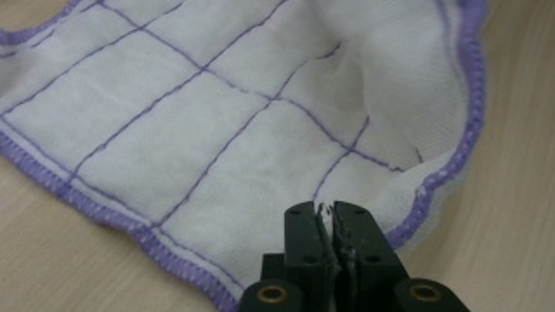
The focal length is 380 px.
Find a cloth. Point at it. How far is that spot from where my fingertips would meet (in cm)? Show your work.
Where the fingertips would meet: at (327, 231), depth ~ 11.4 cm
Cloth: at (193, 113), depth ~ 17.0 cm
Forward = object depth - fingertip depth = 17.0 - 11.4 = 5.6 cm
Right of the fingertips ~ -5.5 cm
Down from the fingertips ~ -4.9 cm
Total distance = sqrt(forward**2 + right**2 + down**2) = sqrt(5.6**2 + (-5.5)**2 + (-4.9)**2) = 9.3 cm
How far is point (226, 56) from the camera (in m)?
0.191
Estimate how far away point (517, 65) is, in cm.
21.0
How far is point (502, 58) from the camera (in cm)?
21.1
